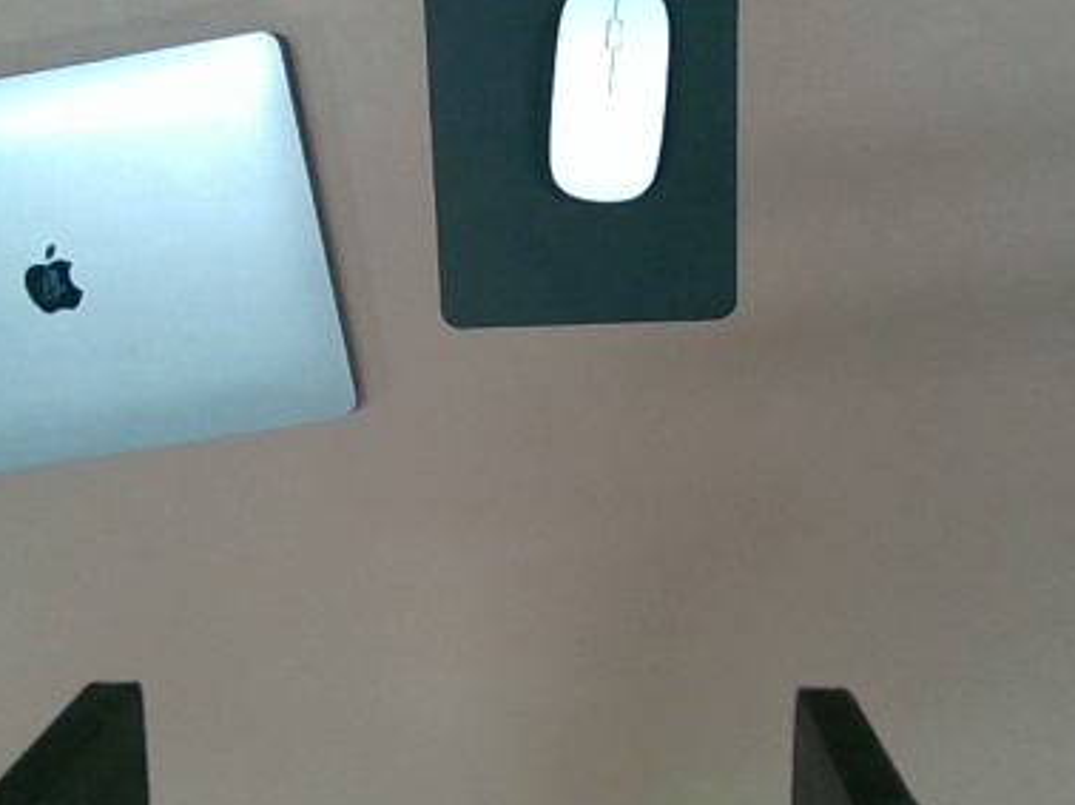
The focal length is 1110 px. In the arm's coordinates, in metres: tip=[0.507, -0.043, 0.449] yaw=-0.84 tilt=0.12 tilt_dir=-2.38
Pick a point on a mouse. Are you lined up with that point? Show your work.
Mouse: at (607, 115)
Going straight down, the gripper lands at: (516, 272)
Offset right in the image ~ 0.050 m
Offset up in the image ~ 0.086 m
Image right, in the arm's axes = (cos(yaw), sin(yaw)) = (cos(-0.84), sin(-0.84)) = (0.667, -0.745)
Image up, in the arm's axes = (-sin(yaw), cos(yaw)) = (0.745, 0.667)
Move = offset right * image right + offset up * image up = 0.050 * (0.667, -0.745) + 0.086 * (0.745, 0.667) = (0.097, 0.020) m
Goal = tip + move = (0.507, -0.043) + (0.097, 0.020) = (0.604, -0.023) m
Length of the move = sqrt(0.097**2 + 0.020**2) = 0.099 m
Lined up (within 0.02 m)? 0.099 >= 0.02, so no
